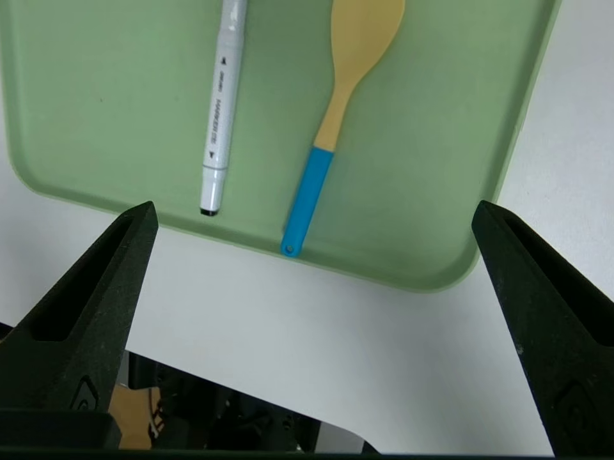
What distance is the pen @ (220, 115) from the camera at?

Roughly 27.5 centimeters.

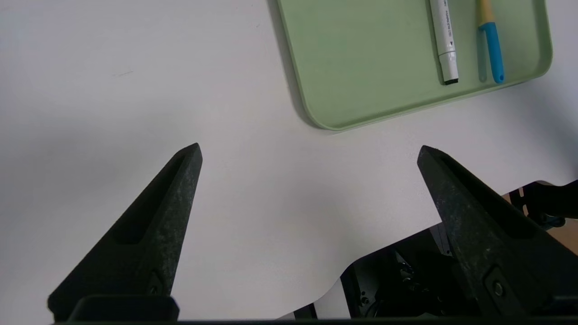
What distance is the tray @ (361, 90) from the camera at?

Roughly 31.4 centimeters.

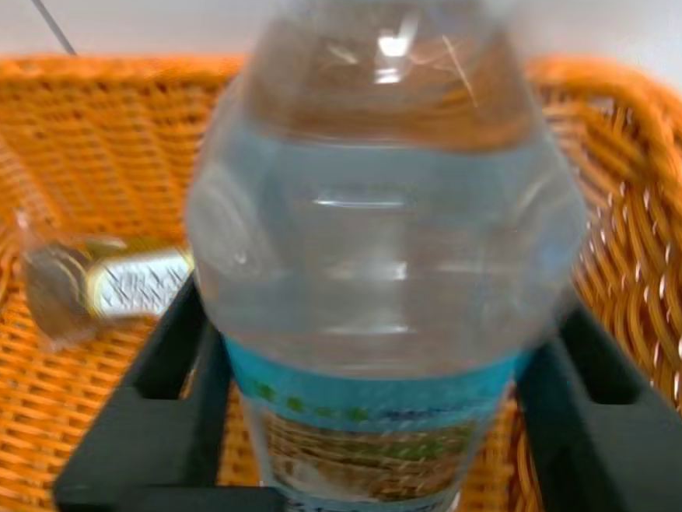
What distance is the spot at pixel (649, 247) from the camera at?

Roughly 14.4 centimeters.

